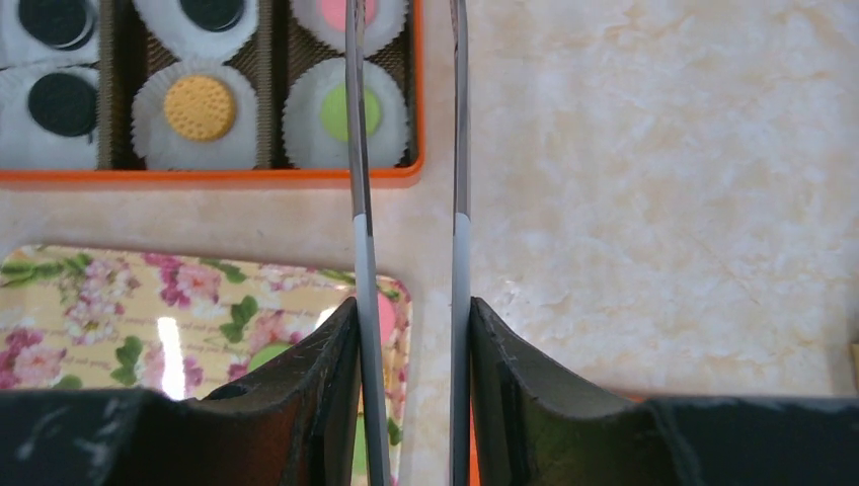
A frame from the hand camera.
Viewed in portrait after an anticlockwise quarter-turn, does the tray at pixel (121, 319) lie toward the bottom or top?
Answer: bottom
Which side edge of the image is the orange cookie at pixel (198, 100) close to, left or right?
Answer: left
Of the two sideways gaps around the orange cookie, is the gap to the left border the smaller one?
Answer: yes
